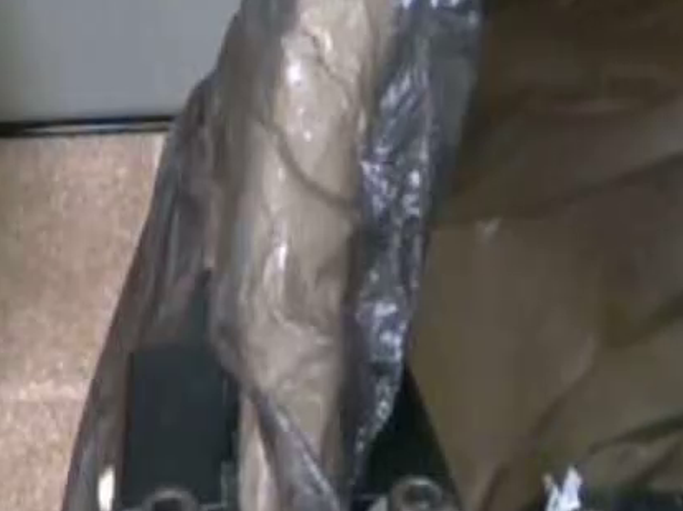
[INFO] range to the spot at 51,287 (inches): 27.9
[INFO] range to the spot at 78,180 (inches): 31.3
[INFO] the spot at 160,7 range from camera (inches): 30.8
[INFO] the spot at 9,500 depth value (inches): 23.0
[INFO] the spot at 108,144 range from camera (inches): 32.7
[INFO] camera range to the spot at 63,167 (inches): 31.6
